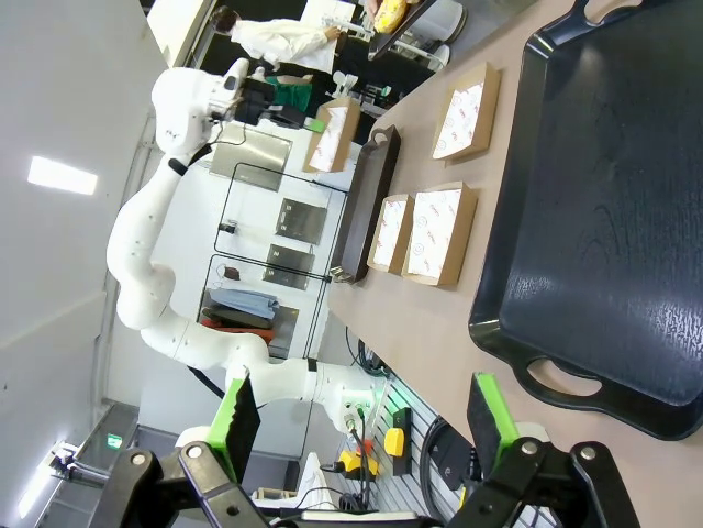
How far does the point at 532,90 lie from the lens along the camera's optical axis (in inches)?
15.96

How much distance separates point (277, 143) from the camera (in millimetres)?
4020

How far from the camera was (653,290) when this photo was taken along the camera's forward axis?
0.23 m

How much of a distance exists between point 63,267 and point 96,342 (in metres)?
1.29

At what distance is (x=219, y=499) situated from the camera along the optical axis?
7.3 cm

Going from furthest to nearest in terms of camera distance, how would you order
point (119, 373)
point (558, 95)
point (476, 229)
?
point (119, 373) > point (476, 229) > point (558, 95)

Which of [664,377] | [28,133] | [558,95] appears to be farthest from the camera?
[28,133]

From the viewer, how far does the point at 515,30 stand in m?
0.48

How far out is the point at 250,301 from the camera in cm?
397.9

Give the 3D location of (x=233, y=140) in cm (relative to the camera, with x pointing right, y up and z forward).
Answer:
(-129.3, 138.7, 389.7)

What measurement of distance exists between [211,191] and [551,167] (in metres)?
3.98

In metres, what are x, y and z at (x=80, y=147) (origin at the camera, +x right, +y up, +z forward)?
(-1.992, 0.899, 2.299)

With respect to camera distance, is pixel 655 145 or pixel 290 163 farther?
pixel 290 163

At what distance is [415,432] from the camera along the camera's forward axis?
30.76 inches

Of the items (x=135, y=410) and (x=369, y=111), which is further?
(x=135, y=410)

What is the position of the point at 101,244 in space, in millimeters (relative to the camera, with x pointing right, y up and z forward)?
(-2319, 254, 3113)

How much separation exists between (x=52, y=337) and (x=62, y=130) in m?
1.56

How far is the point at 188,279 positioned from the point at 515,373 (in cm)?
403.3

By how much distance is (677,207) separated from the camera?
0.726ft

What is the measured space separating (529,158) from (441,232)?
180 mm

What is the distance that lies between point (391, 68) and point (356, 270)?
1.99 meters

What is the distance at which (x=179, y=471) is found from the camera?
8.7cm

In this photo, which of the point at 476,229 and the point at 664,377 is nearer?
the point at 664,377
